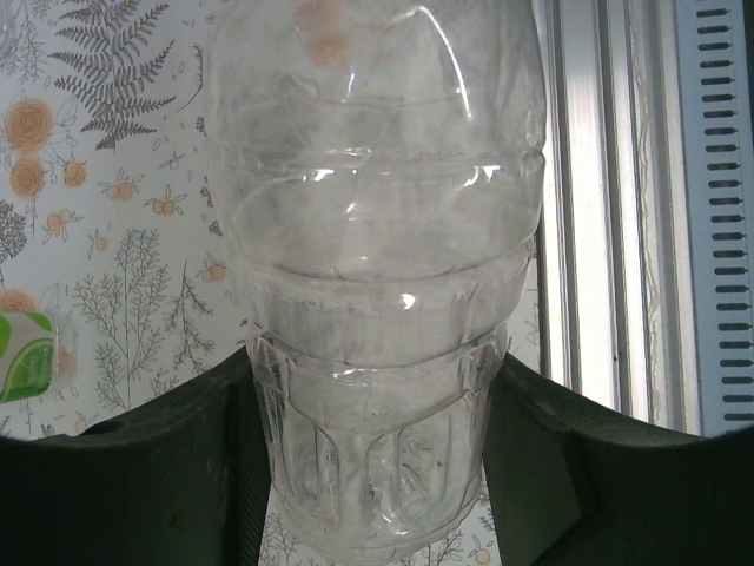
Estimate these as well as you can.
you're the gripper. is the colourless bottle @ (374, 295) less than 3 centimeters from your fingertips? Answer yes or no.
no
